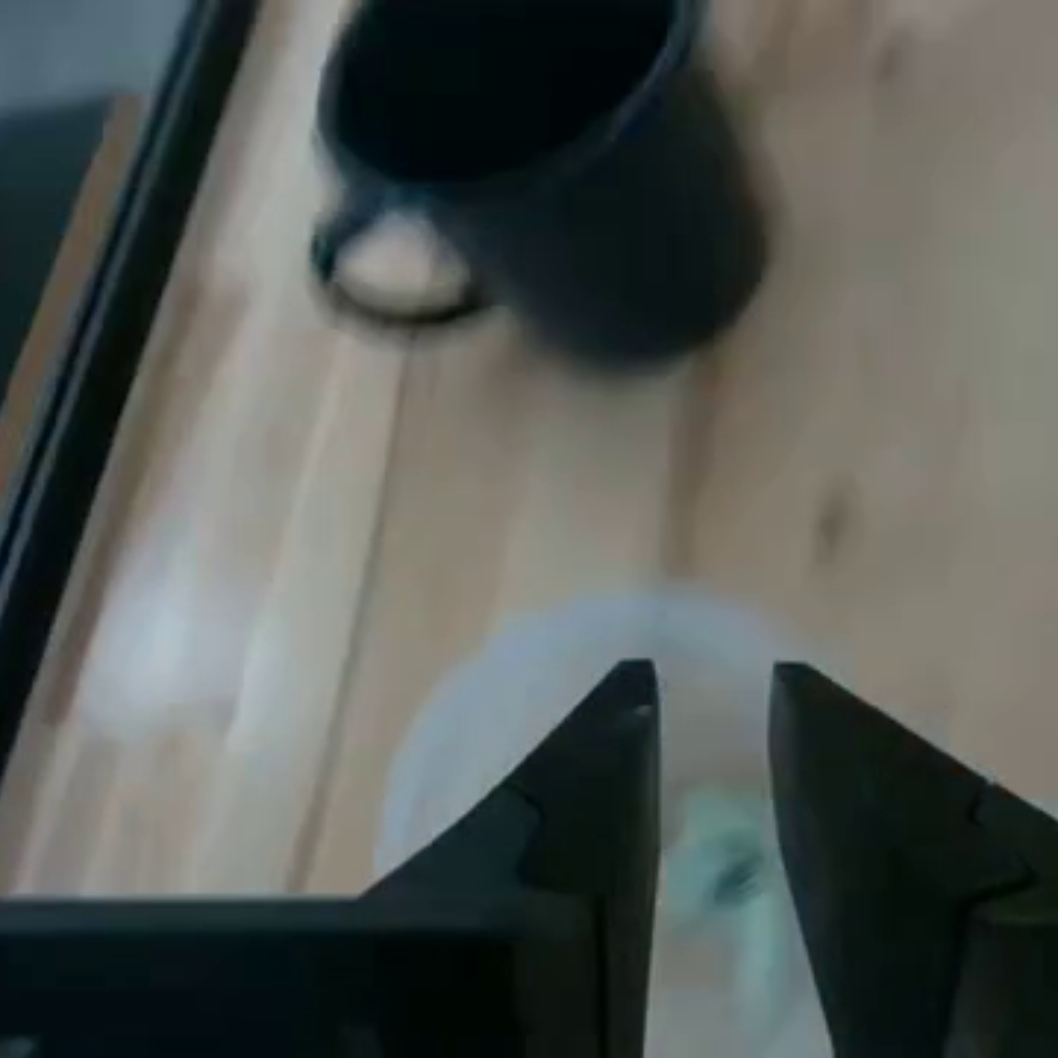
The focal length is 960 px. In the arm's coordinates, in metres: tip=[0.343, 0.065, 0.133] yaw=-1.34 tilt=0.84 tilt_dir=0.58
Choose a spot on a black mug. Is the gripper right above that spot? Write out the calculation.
Black mug: at (524, 121)
Going straight down, the gripper lands at: (873, 838)
Error right in the image ~ -0.069 m
Error up in the image ~ 0.191 m
Image right, in the arm's axes = (cos(yaw), sin(yaw)) = (cos(-1.34), sin(-1.34)) = (0.229, -0.973)
Image up, in the arm's axes = (-sin(yaw), cos(yaw)) = (0.973, 0.229)
Move = error right * image right + error up * image up = -0.069 * (0.229, -0.973) + 0.191 * (0.973, 0.229) = (0.170, 0.111) m
New position = tip + move = (0.343, 0.065) + (0.170, 0.111) = (0.513, 0.176) m
Length of the move = sqrt(0.170**2 + 0.111**2) = 0.203 m
Lined up (within 0.02 m)? 0.203 >= 0.02, so no
